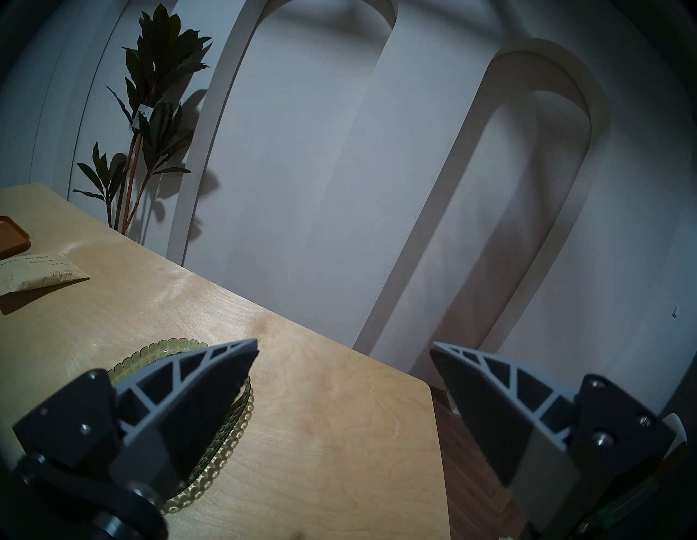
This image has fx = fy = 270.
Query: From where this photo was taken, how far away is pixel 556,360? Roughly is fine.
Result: 1.35 m
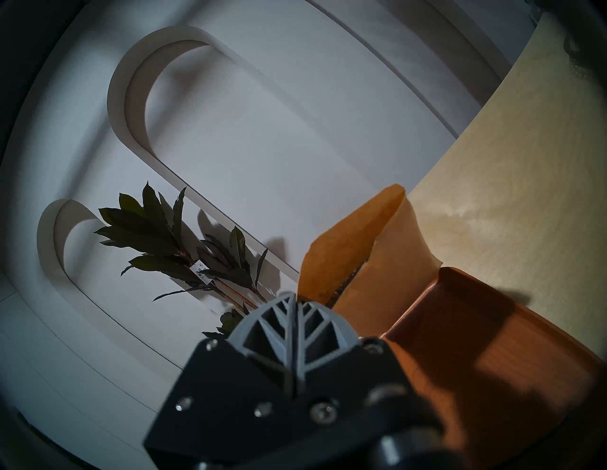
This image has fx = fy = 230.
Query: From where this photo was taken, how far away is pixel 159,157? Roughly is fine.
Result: 1.42 m
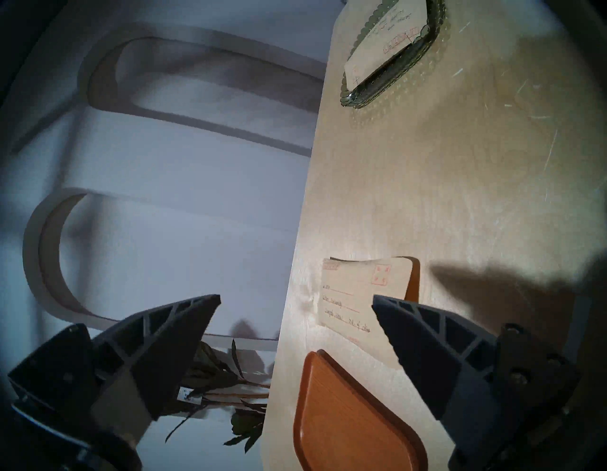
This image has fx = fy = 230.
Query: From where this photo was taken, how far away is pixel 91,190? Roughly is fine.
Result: 1.24 m
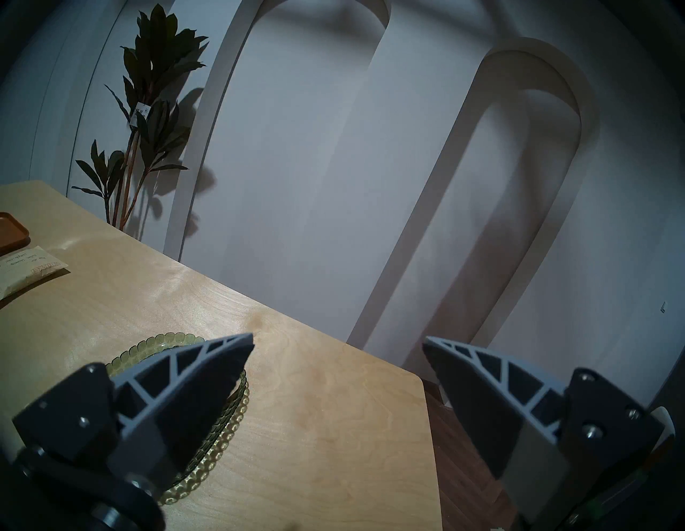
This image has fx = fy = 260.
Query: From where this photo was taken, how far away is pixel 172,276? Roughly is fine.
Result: 0.49 m
